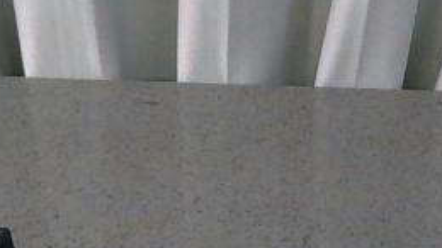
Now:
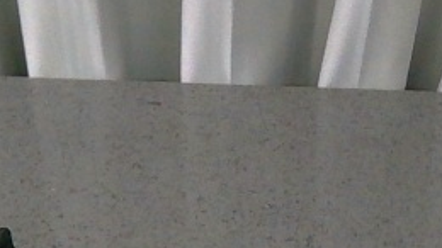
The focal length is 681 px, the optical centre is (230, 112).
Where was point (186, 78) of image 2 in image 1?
[182, 78]
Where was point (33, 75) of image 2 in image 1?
[29, 75]
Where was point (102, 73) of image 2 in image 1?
[99, 73]
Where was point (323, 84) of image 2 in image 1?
[320, 83]
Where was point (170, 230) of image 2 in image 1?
[167, 230]
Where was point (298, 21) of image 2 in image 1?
[295, 20]
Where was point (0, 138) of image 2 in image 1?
out of view
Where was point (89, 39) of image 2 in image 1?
[85, 40]
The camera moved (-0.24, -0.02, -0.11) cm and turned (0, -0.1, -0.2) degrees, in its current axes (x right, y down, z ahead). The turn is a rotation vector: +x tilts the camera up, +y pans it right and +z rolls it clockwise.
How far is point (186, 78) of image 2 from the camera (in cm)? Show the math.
Match in image 1: (182, 78)
Lens distortion: small
With the camera's turn undone = (182, 78) rotated by (0, 0.1, 0.2) degrees = (183, 78)
Shift in x = 183 − 186 = -3 px, too small to triangulate
Depth by eye ≈ 66.9 cm
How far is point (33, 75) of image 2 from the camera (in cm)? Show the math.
Match in image 1: (29, 75)
Lens distortion: small
With the camera's turn undone = (29, 75) rotated by (0, 0.1, 0.2) degrees = (30, 74)
Shift in x = 30 − 33 = -3 px, too small to triangulate
Depth by eye ≈ 67.2 cm
